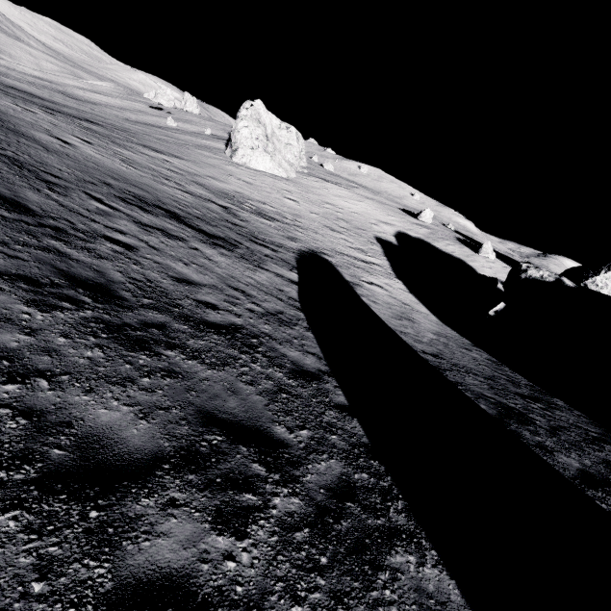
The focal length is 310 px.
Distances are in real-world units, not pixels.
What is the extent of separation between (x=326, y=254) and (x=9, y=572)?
19.5 meters

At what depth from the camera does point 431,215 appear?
130 ft

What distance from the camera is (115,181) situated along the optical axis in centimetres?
1353

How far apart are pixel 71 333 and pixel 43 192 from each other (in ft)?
23.5

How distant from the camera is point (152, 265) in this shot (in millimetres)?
8014

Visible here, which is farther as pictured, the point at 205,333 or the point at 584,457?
the point at 584,457

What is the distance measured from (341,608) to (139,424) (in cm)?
266

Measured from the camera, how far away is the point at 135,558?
2368mm

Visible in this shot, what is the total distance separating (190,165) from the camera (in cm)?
2583

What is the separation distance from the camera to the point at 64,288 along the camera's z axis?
526 cm

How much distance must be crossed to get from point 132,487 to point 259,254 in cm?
1213

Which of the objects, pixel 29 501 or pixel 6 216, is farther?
pixel 6 216

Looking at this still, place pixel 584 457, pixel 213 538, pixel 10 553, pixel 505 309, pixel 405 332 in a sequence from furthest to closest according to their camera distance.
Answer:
pixel 505 309, pixel 405 332, pixel 584 457, pixel 213 538, pixel 10 553

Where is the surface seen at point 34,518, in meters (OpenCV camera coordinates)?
(-2.03, 1.59, 2.31)

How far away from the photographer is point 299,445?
4.38 meters

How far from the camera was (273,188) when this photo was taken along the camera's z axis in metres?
31.5

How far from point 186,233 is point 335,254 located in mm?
11759

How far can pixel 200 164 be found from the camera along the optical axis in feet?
93.2

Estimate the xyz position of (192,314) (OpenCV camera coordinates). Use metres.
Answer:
(-2.46, 0.19, 6.74)

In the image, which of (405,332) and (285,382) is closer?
(285,382)

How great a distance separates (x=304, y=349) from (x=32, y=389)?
5200 millimetres

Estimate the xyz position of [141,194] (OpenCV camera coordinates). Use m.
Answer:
(-7.25, -4.90, 13.66)

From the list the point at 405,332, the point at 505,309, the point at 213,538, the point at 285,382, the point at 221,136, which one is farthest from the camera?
the point at 221,136
